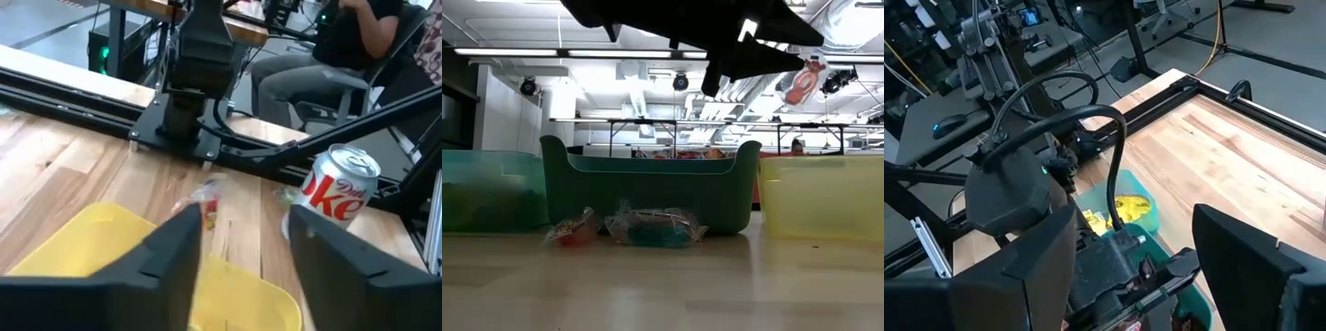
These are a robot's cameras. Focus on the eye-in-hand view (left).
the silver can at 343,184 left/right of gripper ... Right.
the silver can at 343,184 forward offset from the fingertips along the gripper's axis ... 16.6cm.
